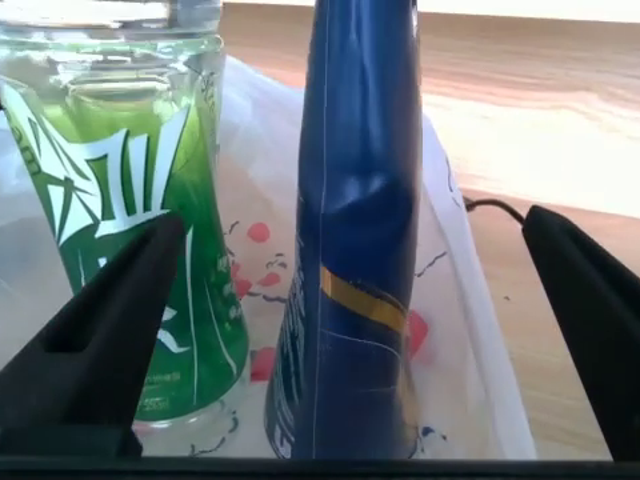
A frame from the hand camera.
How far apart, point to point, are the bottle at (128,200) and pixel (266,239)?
That's roughly 0.153 m.
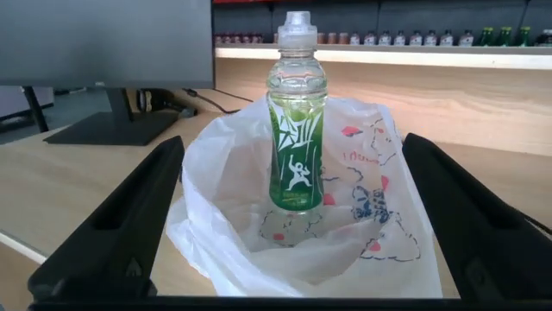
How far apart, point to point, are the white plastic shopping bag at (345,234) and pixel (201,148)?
That's roughly 0.199 m.
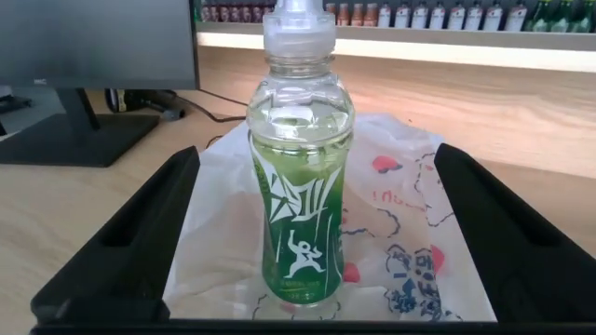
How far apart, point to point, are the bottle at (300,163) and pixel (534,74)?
That's roughly 0.423 m.
